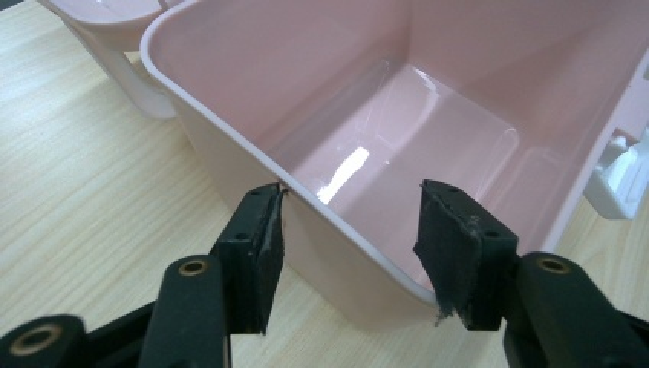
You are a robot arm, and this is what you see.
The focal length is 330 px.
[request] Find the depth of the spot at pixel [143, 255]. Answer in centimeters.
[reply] 21.1 cm.
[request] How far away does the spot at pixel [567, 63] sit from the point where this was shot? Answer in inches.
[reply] 8.4 in.
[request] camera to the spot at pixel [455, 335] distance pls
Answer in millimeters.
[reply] 194 mm.
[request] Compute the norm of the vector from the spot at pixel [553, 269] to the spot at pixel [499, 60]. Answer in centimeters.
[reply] 22.3 cm.
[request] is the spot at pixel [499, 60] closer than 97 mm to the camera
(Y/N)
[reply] N.
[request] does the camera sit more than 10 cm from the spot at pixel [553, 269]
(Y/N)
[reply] N.
